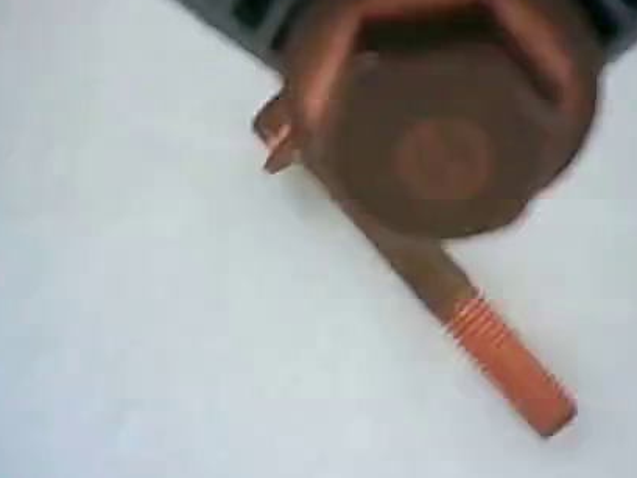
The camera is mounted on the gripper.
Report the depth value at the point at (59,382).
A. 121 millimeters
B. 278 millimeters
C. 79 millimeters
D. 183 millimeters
B.
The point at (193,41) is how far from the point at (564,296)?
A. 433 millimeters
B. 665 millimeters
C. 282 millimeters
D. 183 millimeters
D.
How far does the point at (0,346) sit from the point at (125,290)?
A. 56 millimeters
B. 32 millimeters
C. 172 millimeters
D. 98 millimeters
A.
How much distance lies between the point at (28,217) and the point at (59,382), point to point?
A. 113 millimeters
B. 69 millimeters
B.
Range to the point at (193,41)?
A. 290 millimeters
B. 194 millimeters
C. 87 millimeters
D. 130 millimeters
A.
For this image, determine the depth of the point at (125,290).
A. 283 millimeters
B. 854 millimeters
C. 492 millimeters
A.
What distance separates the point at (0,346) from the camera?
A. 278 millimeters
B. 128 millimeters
A.
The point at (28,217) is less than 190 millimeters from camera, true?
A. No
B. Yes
A.
